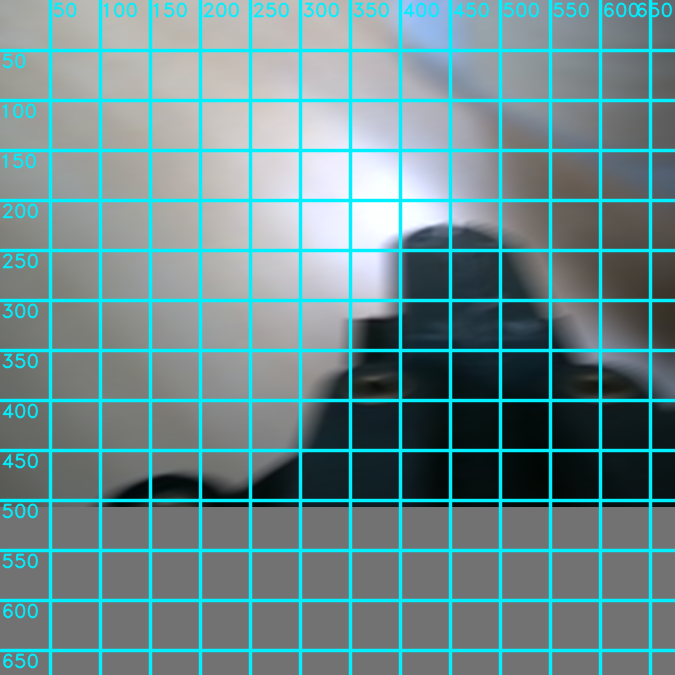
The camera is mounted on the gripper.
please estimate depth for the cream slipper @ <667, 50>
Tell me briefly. Depth: 123 millimeters.
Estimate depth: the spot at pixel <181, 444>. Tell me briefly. About 173 millimeters.
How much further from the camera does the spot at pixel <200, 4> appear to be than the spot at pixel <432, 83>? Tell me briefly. By about 44 millimeters.
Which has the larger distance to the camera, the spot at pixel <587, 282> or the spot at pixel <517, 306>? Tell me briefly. The spot at pixel <587, 282> is further.
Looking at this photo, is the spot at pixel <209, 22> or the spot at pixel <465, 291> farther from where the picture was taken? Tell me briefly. The spot at pixel <209, 22> lies farther out.
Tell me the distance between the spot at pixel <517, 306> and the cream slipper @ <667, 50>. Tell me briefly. They're about 74 millimeters apart.
